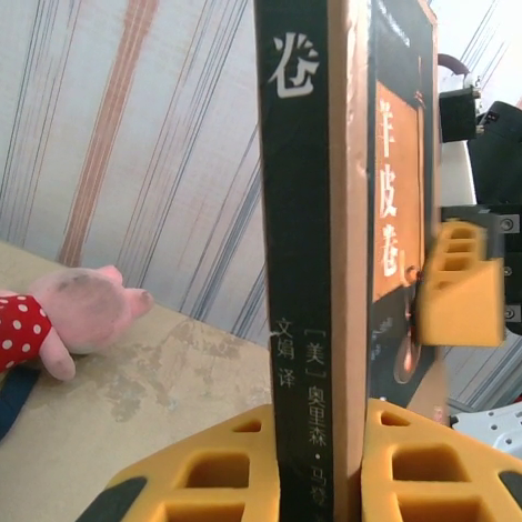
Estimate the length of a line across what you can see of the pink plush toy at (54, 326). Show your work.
Physical size ≈ 11.5 cm
Opposite edges: (48, 275), (62, 380)
Size in the image = √((62 - 48)² + (380 - 275)²) = 106 px
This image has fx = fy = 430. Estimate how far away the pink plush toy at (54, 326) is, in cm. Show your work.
Distance = focal length × physical size / size in the image = 430 × 11.5 / 106 = 46.7 cm
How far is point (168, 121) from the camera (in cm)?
60.7
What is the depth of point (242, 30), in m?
0.561
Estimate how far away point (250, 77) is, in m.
0.584
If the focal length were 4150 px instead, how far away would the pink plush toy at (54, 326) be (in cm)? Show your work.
Distance = focal length × physical size / size in the image = 4150 × 11.5 / 106 = 450.2 cm
